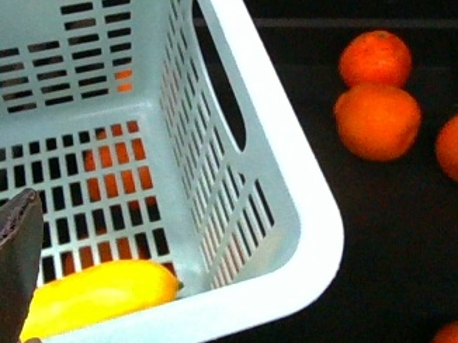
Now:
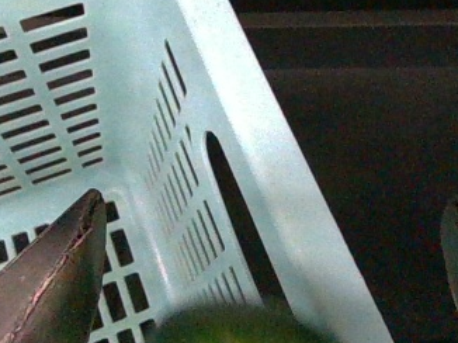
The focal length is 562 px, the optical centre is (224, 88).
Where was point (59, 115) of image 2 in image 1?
[106, 33]
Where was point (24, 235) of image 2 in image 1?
[70, 136]
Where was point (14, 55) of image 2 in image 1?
out of view
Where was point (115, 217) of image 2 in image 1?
[136, 132]
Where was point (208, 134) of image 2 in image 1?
[191, 4]
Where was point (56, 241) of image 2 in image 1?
on the gripper
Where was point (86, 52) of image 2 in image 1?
out of view
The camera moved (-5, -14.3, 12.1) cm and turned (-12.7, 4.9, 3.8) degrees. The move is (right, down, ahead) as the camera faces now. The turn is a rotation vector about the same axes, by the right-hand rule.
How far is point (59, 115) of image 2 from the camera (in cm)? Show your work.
Match in image 1: (106, 33)
Lens distortion: small
Corrected for the turn = (106, 33) rotated by (12.7, -4.9, -3.8) degrees = (40, -90)
Shift in y = -90 - 115 = -205 px
Pixels from centre = -90 - 88 = -178 px
Depth = (focal length * move down - pixels from centre * move ahead) / shift = (562 * (-14.3) - (-178) * 12.1) / (-205) = (-8036.6 - (-2153.8)) / (-205) = -5882.8 / (-205) = 28.7 cm
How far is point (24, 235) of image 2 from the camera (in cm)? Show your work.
Match in image 1: (70, 136)
Lens distortion: small
Corrected for the turn = (70, 136) rotated by (12.7, -4.9, -3.8) degrees = (16, 23)
Shift in y = 23 - 235 = -212 px
Pixels from centre = 23 - 88 = -65 px
Depth = (focal length * move down - pixels from centre * move ahead) / shift = (562 * (-14.3) - (-65) * 12.1) / (-212) = (-8036.6 - (-786.5)) / (-212) = -7250.1 / (-212) = 34.2 cm
